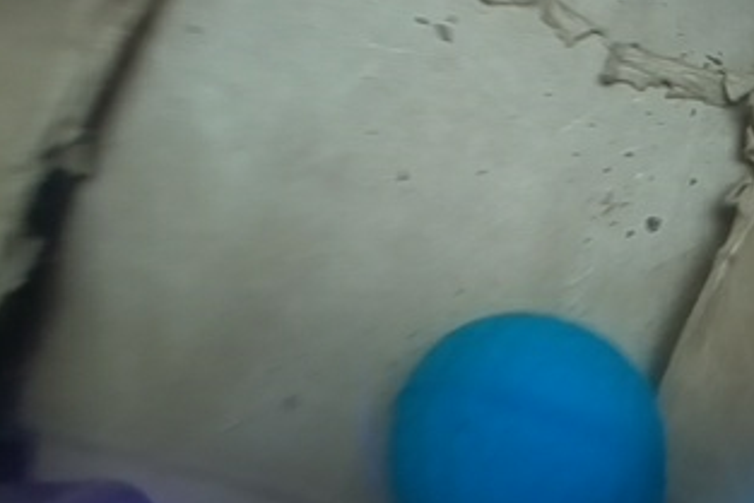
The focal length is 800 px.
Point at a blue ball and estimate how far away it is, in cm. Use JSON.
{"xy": [528, 432], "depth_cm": 10.2}
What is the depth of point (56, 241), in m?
0.127
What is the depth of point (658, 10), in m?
0.135
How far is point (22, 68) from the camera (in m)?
0.123
